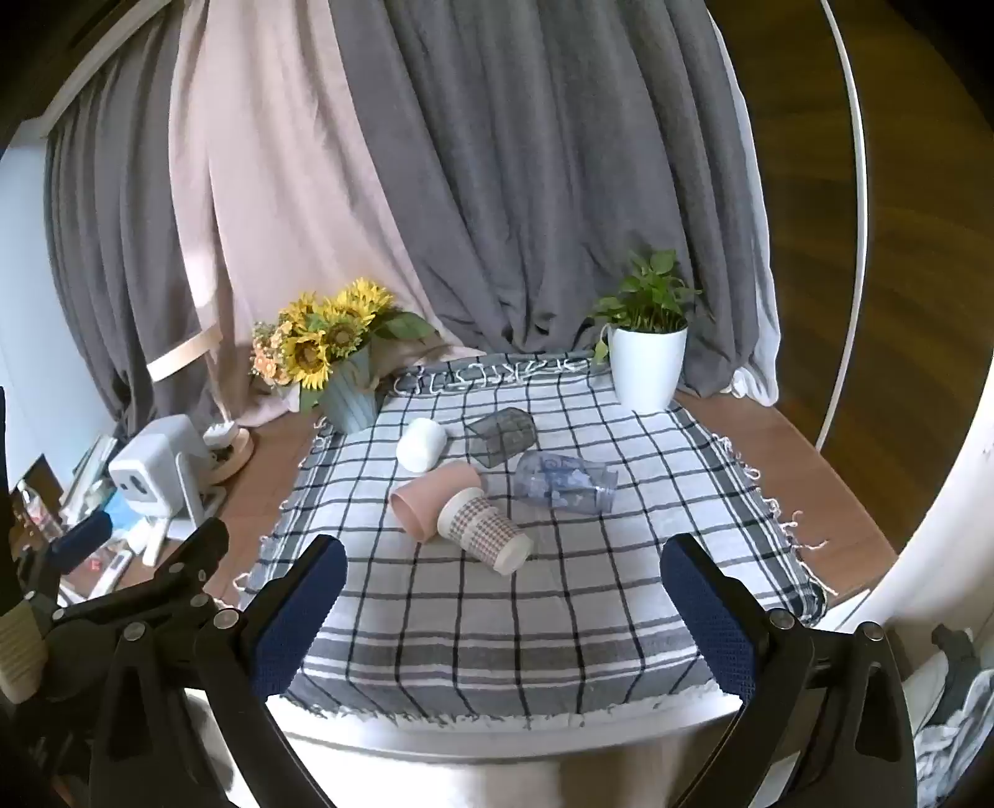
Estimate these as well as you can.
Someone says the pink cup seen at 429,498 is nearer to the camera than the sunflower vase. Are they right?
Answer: Yes
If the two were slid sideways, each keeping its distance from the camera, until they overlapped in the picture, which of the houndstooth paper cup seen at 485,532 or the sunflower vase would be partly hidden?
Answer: The sunflower vase
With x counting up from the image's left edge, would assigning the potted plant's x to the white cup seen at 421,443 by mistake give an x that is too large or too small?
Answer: Too large
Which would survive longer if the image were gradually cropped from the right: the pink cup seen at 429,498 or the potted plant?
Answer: The pink cup
